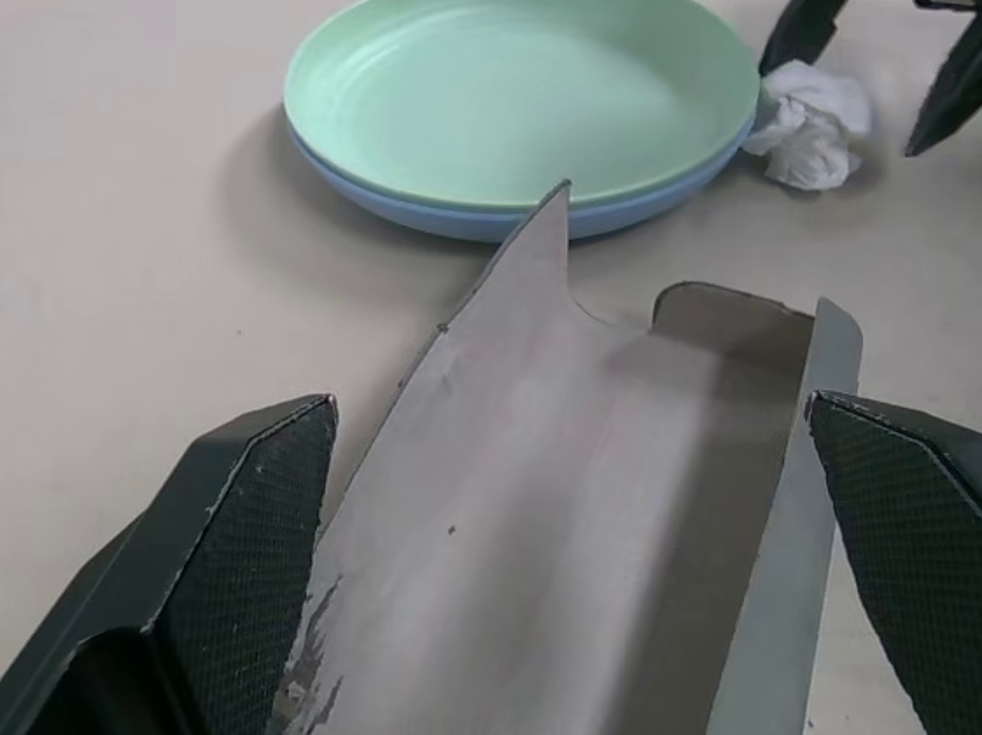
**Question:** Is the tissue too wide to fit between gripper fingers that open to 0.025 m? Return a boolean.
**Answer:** True

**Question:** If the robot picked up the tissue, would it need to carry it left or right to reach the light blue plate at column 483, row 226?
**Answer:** Left

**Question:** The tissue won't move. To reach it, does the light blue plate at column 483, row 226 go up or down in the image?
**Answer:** Up

